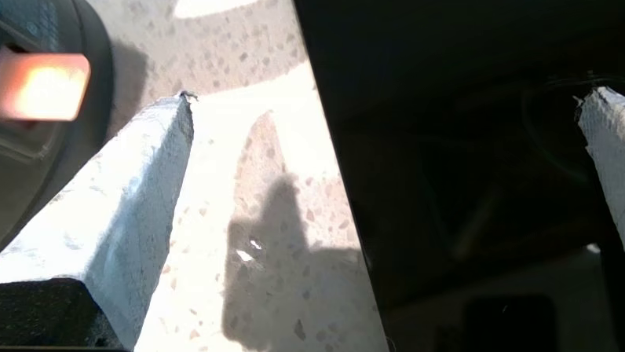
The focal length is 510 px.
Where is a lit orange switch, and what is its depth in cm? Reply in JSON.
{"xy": [35, 85], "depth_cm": 13.6}
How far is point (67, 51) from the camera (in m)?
0.156
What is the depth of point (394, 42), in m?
0.148
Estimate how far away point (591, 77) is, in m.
0.131
